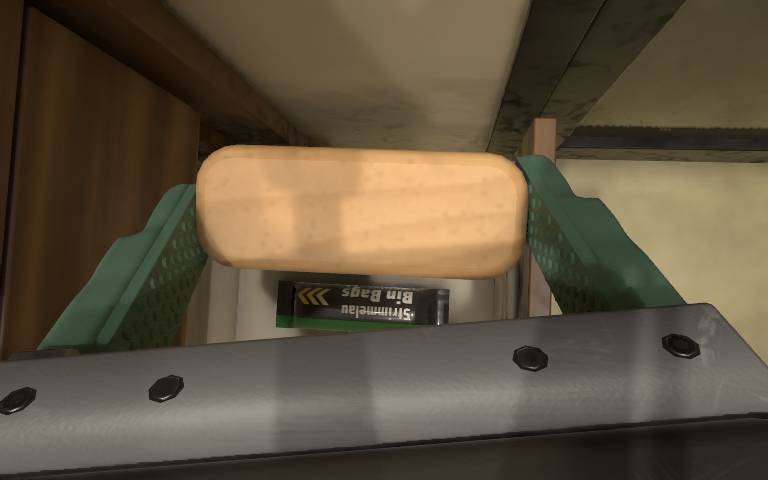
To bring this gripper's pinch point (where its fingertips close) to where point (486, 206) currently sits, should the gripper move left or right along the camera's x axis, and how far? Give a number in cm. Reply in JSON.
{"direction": "right", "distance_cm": 3.5}

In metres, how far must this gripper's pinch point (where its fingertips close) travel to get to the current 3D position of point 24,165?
0.188

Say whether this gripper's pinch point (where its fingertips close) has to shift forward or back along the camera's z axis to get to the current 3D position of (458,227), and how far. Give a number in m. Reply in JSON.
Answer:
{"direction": "back", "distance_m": 0.021}

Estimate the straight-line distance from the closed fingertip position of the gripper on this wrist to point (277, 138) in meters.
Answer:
0.392

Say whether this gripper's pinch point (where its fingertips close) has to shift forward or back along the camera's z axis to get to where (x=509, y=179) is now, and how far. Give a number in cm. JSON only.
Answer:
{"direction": "back", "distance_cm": 2.3}

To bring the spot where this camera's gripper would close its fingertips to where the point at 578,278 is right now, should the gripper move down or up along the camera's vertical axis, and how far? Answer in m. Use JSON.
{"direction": "down", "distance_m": 0.022}

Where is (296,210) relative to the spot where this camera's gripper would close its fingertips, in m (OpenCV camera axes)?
(-0.017, 0.005, -0.018)

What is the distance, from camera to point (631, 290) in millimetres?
100

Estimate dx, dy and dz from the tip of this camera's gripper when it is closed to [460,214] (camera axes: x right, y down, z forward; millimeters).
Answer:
(28, 6, -21)

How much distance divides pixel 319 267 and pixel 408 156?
40 millimetres

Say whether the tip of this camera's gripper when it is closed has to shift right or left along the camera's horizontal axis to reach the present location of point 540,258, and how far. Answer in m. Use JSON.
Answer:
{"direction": "right", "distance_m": 0.049}

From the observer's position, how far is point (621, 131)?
1.948 feet

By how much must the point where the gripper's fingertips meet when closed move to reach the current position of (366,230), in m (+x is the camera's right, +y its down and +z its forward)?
(0.002, 0.011, -0.019)

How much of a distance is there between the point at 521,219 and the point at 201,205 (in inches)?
3.54

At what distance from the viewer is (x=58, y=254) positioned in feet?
0.892

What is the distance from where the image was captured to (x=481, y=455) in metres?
0.059

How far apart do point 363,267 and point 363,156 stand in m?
0.031

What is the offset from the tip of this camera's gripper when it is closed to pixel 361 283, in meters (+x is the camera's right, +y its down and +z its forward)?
(-0.018, 0.063, 0.425)

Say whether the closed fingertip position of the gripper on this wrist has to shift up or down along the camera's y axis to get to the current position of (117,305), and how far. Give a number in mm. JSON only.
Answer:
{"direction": "down", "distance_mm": 27}

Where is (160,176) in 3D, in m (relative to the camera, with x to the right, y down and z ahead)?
(-0.157, -0.045, 0.364)
